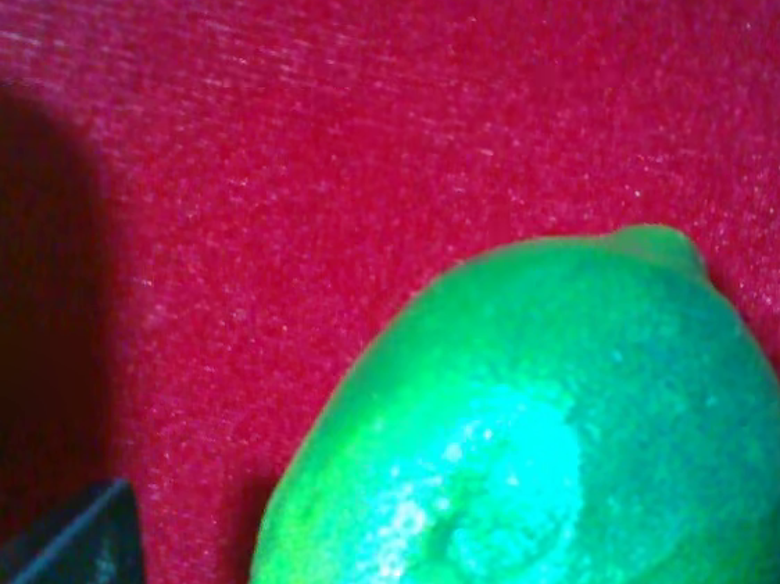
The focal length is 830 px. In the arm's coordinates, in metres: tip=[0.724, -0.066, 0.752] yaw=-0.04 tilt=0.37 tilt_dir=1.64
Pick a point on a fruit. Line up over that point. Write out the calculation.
Fruit: pixel (557, 455)
Spot straight below the gripper: (473, 528)
Error right in the image ≈ 0.009 m
Error up in the image ≈ 0.015 m
Image right, in the arm's axes = (cos(yaw), sin(yaw)) = (cos(-0.04), sin(-0.04)) = (0.999, -0.040)
Image up, in the arm's axes = (-sin(yaw), cos(yaw)) = (0.040, 0.999)
Move = error right × image right + error up × image up = 0.009 × (0.999, -0.040) + 0.015 × (0.040, 0.999) = (0.010, 0.015) m
Goal = tip + move = (0.724, -0.066) + (0.010, 0.015) = (0.734, -0.051) m
Length of the move = √(0.010² + 0.015²) = 0.018 m
Lined up to begin with (within 0.02 m)? 0.018 < 0.02, so yes
